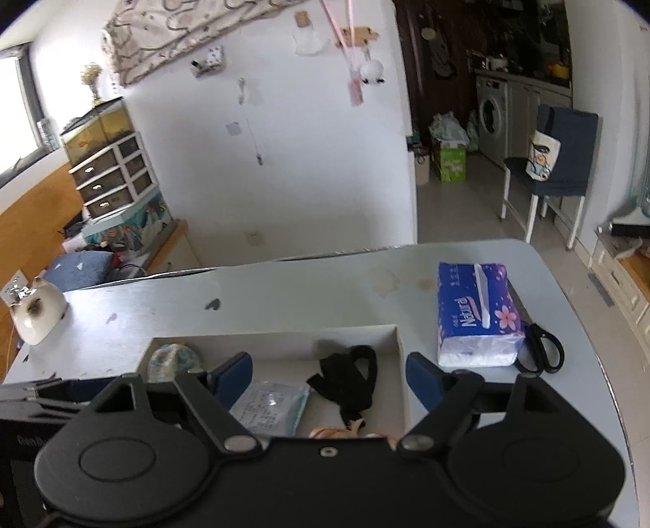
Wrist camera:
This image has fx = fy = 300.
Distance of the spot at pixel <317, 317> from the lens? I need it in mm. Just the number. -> 404
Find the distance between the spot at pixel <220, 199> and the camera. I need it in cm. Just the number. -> 131.9
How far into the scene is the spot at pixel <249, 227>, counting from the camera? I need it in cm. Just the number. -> 141.3
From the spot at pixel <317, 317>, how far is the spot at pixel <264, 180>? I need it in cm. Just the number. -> 101.6
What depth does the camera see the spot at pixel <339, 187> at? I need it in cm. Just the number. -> 125.4
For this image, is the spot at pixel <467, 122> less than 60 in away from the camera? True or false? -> false
